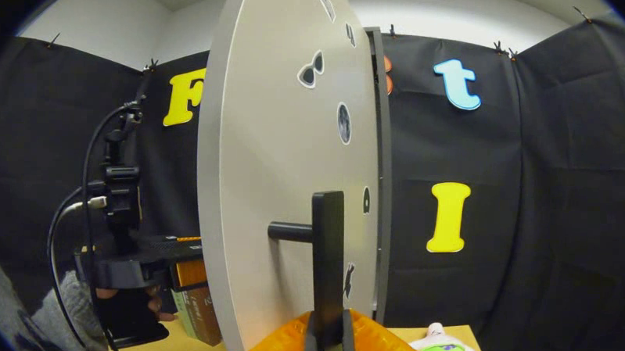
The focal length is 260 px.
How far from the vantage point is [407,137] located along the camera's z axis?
0.711m

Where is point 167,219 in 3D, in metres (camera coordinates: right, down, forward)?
(-0.575, 0.180, 0.863)

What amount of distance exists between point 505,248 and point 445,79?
65.2cm

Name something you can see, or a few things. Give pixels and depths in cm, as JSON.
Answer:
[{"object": "dark vertical door handle", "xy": [328, 263], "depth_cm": 11.1}]

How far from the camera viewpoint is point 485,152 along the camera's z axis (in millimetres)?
639

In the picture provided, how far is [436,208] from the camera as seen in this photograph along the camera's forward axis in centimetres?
69.0

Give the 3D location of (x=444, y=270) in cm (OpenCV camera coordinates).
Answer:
(42.3, 33.9, 67.5)

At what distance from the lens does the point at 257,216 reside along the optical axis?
11.8 centimetres

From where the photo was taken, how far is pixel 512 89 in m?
0.601

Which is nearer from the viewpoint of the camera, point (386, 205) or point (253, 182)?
point (253, 182)

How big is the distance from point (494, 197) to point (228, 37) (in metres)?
0.810

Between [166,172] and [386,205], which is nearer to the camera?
[386,205]

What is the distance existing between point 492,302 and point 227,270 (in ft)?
3.121

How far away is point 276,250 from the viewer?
0.418ft

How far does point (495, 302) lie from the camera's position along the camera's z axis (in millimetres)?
610

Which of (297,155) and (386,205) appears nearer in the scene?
(297,155)

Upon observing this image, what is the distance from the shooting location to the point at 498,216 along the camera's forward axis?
0.624 m

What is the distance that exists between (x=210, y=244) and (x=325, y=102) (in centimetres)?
14.6
